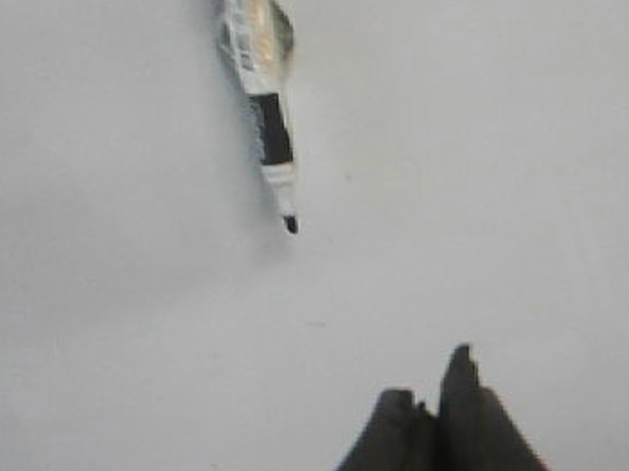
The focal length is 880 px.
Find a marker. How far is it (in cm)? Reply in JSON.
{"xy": [254, 31], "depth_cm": 33.4}
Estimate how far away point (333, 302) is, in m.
0.404
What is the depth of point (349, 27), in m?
0.366
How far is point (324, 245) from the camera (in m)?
0.394
